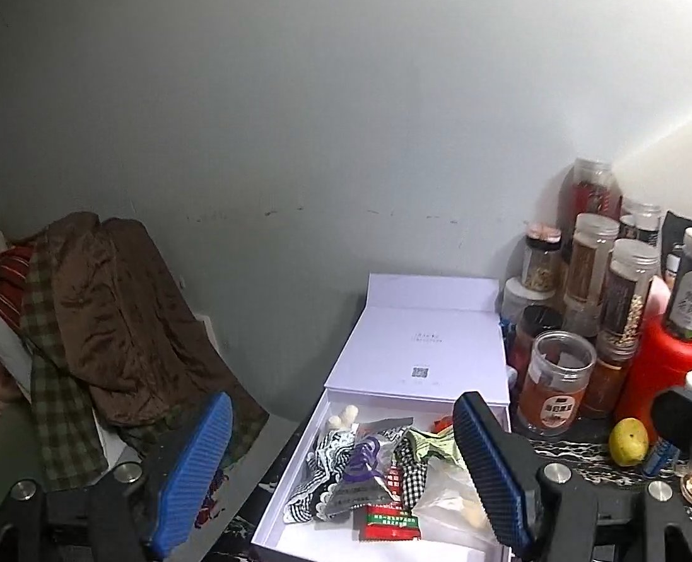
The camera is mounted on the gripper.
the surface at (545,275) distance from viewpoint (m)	0.524
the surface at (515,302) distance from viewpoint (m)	0.539
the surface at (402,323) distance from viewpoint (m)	0.582
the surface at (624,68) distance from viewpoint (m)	0.384
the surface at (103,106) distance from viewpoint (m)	0.777
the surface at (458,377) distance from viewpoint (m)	0.450
